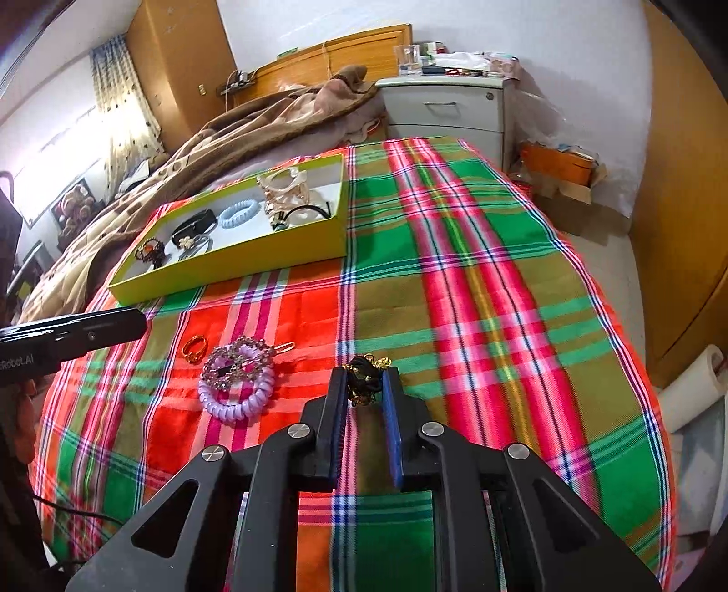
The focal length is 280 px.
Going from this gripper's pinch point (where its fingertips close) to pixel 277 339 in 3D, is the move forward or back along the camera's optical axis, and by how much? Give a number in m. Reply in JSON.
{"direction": "forward", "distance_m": 0.037}

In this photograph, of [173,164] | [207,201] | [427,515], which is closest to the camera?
[427,515]

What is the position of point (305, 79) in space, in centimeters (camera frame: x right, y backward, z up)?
(-31.3, -116.3, 126.6)

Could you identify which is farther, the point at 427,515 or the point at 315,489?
the point at 427,515

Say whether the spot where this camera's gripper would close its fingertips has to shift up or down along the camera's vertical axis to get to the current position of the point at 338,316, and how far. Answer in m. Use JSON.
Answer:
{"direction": "up", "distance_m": 0.030}

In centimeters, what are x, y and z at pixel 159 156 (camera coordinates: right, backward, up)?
(-174.7, -168.7, 128.4)

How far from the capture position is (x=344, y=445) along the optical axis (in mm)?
117

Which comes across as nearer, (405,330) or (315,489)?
(315,489)

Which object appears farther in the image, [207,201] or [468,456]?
[207,201]

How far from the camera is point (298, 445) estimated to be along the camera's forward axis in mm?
69

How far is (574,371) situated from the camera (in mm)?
112

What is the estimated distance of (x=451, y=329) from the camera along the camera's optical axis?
0.482ft

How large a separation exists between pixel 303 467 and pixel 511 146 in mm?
1045

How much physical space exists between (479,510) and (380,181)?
0.297 meters

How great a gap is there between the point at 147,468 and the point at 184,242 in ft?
0.758

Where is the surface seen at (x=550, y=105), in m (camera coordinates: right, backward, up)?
(0.706, -0.664, 0.750)

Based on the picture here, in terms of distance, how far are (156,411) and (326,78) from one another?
158.7 cm

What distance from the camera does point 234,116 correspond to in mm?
1107

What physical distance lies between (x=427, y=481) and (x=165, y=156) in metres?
2.738

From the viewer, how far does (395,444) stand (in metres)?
0.073

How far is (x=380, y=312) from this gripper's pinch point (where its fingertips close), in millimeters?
49

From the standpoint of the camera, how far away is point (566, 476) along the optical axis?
0.080 metres

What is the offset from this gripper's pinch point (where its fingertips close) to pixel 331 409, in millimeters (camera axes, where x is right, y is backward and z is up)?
(-11, 43, 3)

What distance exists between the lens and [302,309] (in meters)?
0.178

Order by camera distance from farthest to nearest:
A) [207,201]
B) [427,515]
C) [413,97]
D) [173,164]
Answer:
1. [173,164]
2. [413,97]
3. [207,201]
4. [427,515]

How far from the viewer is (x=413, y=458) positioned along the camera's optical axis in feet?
0.224

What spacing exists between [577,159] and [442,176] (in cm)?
89.4
